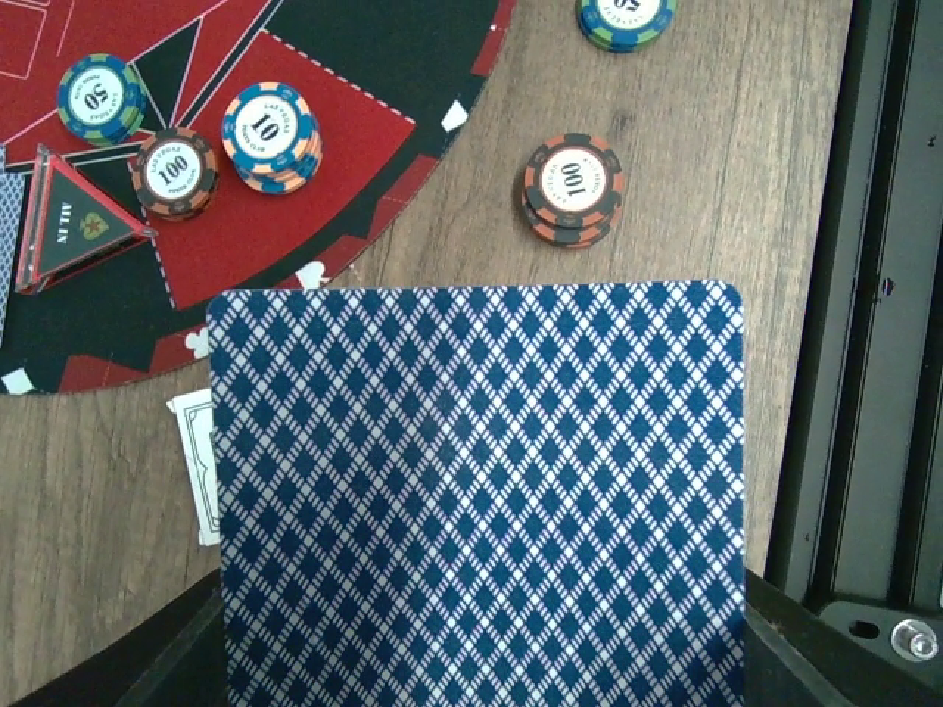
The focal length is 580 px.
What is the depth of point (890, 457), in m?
0.231
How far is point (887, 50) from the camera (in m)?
0.239
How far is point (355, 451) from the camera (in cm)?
6.5
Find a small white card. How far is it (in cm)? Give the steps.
Pixel: (192, 408)
Edges: (188, 393), (210, 543)
Apparent span = sqrt((210 - 188)^2 + (543 - 393)^2) = 152 px
Actual span ≈ 6.4 cm
Depth = focal length * actual span / apparent span = 580 * 6.4 / 152 = 24.4 cm
